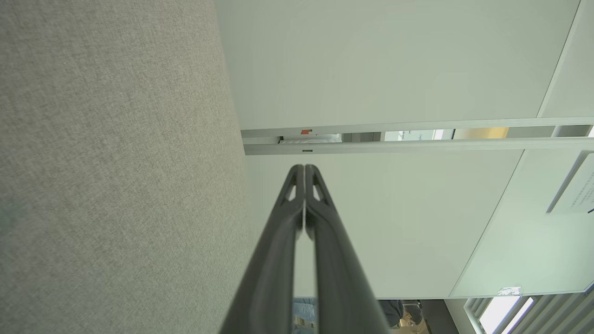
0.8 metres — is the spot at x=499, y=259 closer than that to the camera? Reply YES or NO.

NO

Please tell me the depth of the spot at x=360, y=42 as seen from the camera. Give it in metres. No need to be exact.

The spot at x=360, y=42 has a depth from the camera of 0.59 metres.

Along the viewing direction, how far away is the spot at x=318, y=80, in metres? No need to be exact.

The spot at x=318, y=80 appears at a camera distance of 0.65 metres.

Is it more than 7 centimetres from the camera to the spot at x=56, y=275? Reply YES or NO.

YES

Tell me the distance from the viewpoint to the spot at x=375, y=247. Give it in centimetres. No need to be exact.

In camera coordinates, the spot at x=375, y=247 has a depth of 98 centimetres.

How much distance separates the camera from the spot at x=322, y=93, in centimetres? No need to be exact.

From the lens, the spot at x=322, y=93 is about 67 centimetres away.

